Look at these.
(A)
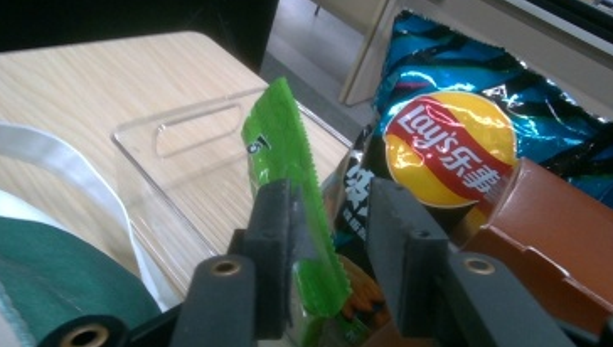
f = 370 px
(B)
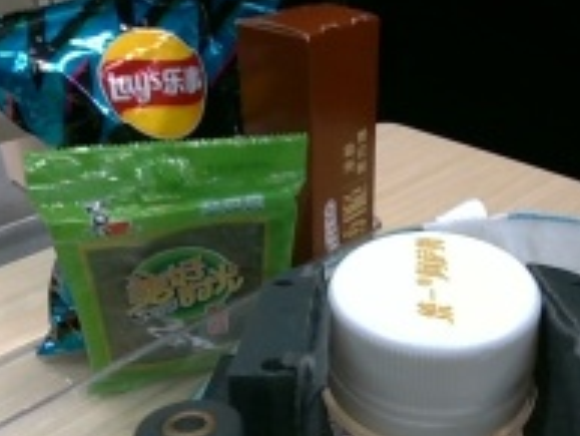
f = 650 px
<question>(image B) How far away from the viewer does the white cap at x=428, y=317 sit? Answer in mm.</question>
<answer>roughly 79 millimetres</answer>
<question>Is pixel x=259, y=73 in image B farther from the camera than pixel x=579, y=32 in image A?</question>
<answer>no</answer>
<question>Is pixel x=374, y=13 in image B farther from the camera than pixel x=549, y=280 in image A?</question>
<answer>yes</answer>
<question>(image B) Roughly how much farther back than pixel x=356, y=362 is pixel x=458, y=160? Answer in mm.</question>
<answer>roughly 576 millimetres</answer>
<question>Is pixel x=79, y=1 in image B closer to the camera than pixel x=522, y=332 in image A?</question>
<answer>no</answer>
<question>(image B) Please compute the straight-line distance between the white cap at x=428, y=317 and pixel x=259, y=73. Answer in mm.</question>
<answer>roughly 262 millimetres</answer>
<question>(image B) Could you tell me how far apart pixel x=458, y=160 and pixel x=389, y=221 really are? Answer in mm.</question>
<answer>roughly 148 millimetres</answer>
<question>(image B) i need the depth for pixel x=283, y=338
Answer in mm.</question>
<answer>roughly 77 millimetres</answer>
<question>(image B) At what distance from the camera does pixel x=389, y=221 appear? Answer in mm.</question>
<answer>roughly 553 millimetres</answer>
